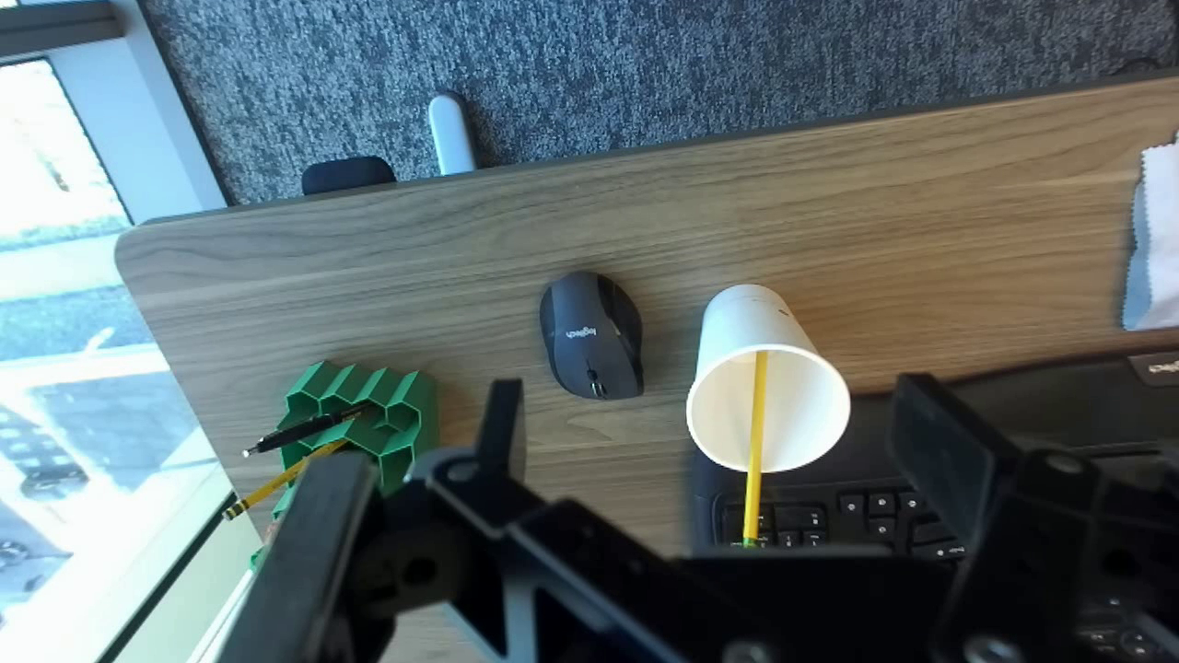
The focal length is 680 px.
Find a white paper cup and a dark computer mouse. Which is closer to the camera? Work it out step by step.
White paper cup: pixel (751, 323), depth ≈ 40.5 cm
Dark computer mouse: pixel (591, 325), depth ≈ 45.2 cm
Comparison: 40.5 < 45.2
Closer: white paper cup
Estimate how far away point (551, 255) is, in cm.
47.6
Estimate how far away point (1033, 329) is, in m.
0.45
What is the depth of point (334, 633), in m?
0.08
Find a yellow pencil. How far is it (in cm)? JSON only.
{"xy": [759, 411], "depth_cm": 42.0}
